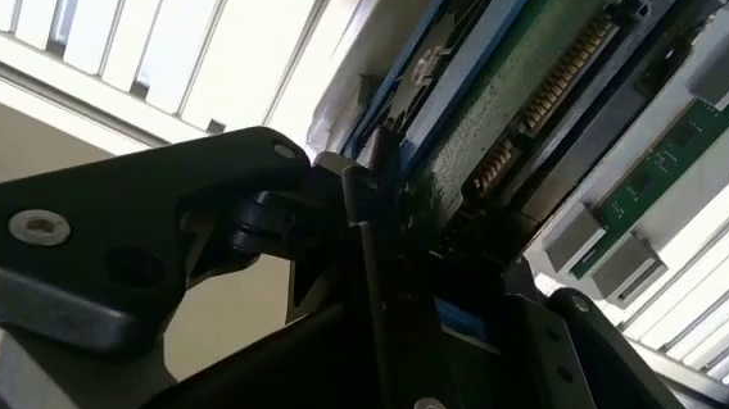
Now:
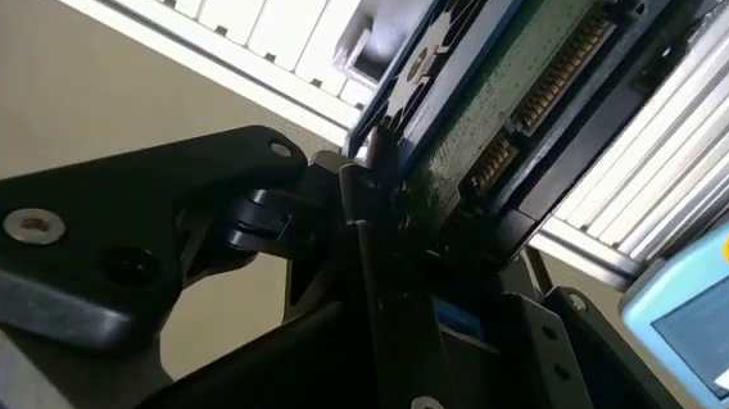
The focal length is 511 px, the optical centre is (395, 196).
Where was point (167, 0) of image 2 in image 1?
[50, 47]
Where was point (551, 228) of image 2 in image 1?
hidden
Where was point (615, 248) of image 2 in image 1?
[698, 373]
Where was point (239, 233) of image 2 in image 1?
on the gripper
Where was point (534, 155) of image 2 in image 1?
moved
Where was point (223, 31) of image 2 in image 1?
[139, 92]
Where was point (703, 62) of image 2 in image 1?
out of view
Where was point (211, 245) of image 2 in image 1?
on the gripper
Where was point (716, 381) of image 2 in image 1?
out of view
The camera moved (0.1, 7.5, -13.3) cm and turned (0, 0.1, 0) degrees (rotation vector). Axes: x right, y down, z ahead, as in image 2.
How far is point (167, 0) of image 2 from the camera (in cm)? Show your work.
In image 1: (50, 47)
Lens distortion: small
With the camera's turn undone = (50, 47) rotated by (0, -0.1, 0) degrees = (49, 47)
Disparity in x = 49 - 167 = -118 px
Pixels from centre = 49 - 395 = -346 px
Depth = (focal length × move right - pixels from centre × move ahead) / disparity = (511 × 0.1 - (-346) × (-13.3)) / (-118) = (51.1 - 4601.8) / (-118) = -4550.7 / (-118) = 38.6 cm
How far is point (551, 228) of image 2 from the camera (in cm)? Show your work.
In image 1: hidden, so can't triangulate
Estimated depth ≈ 47.3 cm
